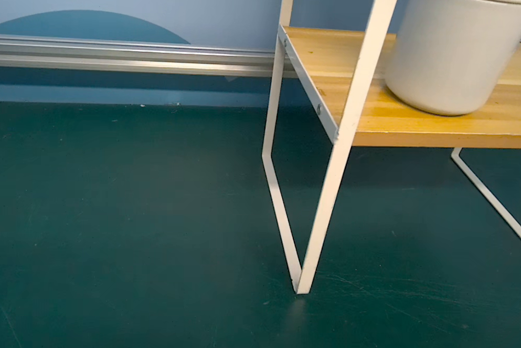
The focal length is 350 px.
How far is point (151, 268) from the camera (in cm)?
32.2
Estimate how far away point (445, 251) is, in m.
0.370
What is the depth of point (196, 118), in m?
0.509
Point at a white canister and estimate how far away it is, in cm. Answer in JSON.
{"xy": [472, 4], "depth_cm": 20.5}
